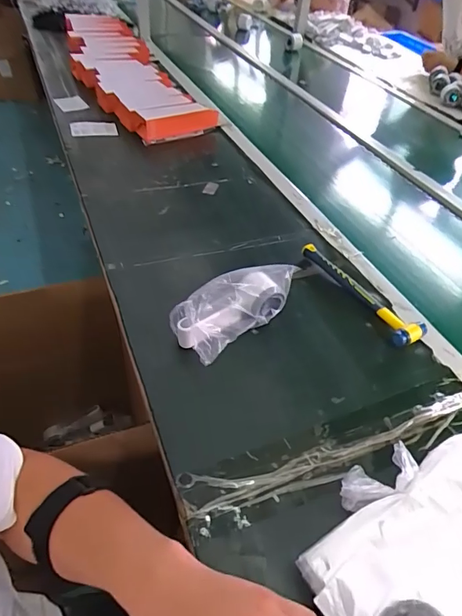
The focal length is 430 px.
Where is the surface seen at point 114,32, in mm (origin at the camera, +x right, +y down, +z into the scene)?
(-422, -999, 1562)

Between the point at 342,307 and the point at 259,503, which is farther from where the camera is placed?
the point at 342,307

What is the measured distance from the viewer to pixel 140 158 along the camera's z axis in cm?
102.3

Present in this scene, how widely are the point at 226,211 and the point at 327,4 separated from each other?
218.7cm

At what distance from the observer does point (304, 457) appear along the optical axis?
49.3 centimetres

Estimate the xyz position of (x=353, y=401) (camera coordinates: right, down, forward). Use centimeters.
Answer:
(15.9, 12.1, 55.6)

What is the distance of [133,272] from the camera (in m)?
0.718

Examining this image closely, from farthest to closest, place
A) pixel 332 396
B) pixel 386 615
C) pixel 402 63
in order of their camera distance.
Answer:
pixel 402 63
pixel 332 396
pixel 386 615

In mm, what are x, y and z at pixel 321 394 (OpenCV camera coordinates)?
(119, 113, 564)

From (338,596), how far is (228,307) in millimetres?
352

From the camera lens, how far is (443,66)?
5.060 ft

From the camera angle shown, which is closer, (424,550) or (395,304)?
(424,550)

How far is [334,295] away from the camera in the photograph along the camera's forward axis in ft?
2.310

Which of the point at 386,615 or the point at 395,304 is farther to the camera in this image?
the point at 395,304

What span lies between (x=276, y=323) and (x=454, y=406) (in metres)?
0.259

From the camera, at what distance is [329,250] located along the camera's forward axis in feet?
2.583

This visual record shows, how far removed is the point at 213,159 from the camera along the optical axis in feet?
3.408

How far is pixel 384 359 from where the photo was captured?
60.9 cm

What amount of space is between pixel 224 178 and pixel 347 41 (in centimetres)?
132.3

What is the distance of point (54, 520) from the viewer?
1.163 feet

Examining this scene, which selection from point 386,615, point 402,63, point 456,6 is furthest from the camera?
point 402,63

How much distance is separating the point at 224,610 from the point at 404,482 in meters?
0.239

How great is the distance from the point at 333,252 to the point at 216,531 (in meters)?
0.522
